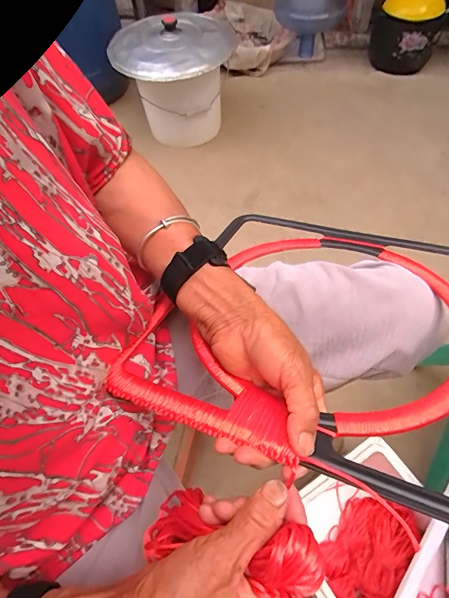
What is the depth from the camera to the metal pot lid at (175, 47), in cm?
104.2
